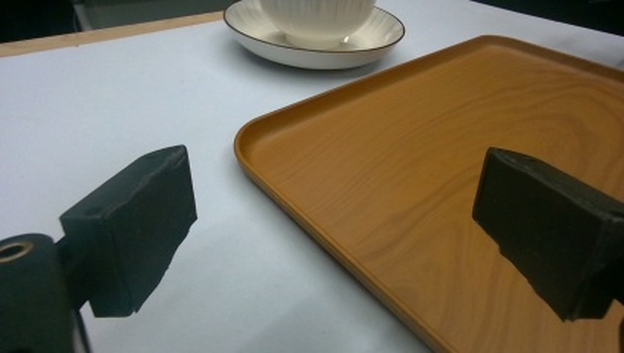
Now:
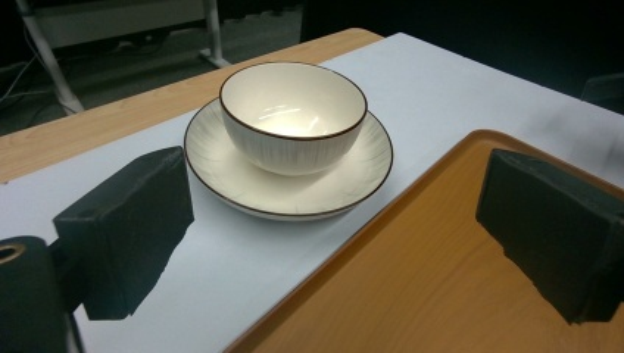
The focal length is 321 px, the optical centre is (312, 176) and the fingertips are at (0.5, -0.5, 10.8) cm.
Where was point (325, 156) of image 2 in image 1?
[344, 8]
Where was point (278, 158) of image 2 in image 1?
[304, 8]
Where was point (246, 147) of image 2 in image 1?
[277, 4]
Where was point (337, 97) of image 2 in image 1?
out of view
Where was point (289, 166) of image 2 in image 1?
[313, 20]
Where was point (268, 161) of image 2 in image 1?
[296, 15]
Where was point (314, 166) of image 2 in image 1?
[334, 22]
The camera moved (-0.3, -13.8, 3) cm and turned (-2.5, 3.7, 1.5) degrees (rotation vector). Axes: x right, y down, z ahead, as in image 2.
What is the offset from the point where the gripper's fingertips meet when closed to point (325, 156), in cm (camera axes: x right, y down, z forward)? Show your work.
In image 1: (344, 8)
Lens distortion: small
Corrected for the turn = (344, 8) rotated by (2.5, -3.7, -1.5) degrees = (319, -10)
Disparity in y = -10 - 156 = -166 px
Pixels from centre = -10 - 176 = -186 px
Depth = (focal length * move down - pixels from centre * move ahead) / disparity = (321 * (-13.8) - (-186) * 3) / (-166) = (-4429.8 - (-558)) / (-166) = -3871.8 / (-166) = 23.3 cm
Right of the camera = (x - centre x) * depth / focal length = (325 - 312) * 23.3 / 321 = 0.9 cm
Down from the camera = (y - centre y) * depth / focal length = (156 - 176) * 23.3 / 321 = -1.5 cm
Offset = (right, down, depth) - fingertips = (0.9, -1.5, 23.3) - (0.5, -0.5, 10.8) = (0.4, -1.0, 12.5) cm
Would closing now pinch that exact spot? no
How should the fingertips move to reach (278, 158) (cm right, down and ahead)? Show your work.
In image 1: (304, 8)
Lens distortion: small
Corrected for the turn = (304, 8) rotated by (2.5, -3.7, -1.5) degrees = (278, -10)
Disparity in y = -10 - 158 = -168 px
Pixels from centre = -10 - 176 = -186 px
Depth = (focal length * move down - pixels from centre * move ahead) / disparity = (321 * (-13.8) - (-186) * 3) / (-168) = (-4429.8 - (-558)) / (-168) = -3871.8 / (-168) = 23.0 cm
Right of the camera = (x - centre x) * depth / focal length = (278 - 312) * 23.0 / 321 = -2.4 cm
Down from the camera = (y - centre y) * depth / focal length = (158 - 176) * 23.0 / 321 = -1.3 cm
Offset = (right, down, depth) - fingertips = (-2.4, -1.3, 23.0) - (0.5, -0.5, 10.8) = (-2.9, -0.8, 12.2) cm
Would closing now pinch that exact spot? no
